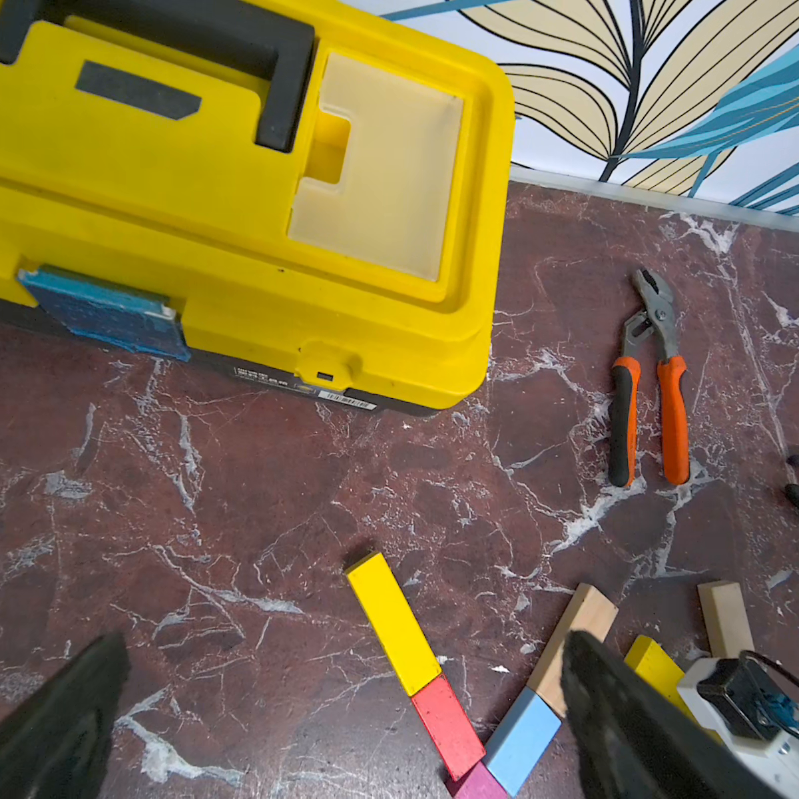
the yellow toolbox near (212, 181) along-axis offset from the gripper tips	14 cm
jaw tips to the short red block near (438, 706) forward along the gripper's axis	13 cm
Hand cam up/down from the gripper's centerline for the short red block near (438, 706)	Down
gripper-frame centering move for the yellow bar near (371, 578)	2 cm right, 17 cm down
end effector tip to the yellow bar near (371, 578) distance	24 cm
